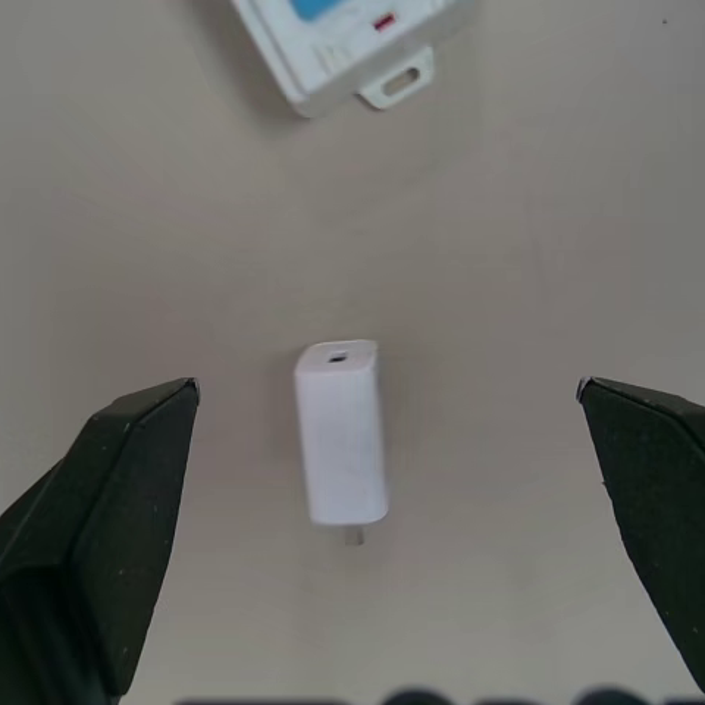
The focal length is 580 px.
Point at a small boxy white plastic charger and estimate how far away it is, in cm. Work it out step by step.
Location: (335, 375)
Opposite edges: (334, 343), (347, 526)
Size in pixels = sqrt((347 - 334)^2 + (526 - 343)^2) = 183 px
Physical size: about 5.6 cm
Depth = focal length * physical size / size in pixels = 580 * 5.6 / 183 = 17.7 cm
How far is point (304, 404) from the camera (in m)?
0.17
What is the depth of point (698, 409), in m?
0.08
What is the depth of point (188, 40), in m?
0.17
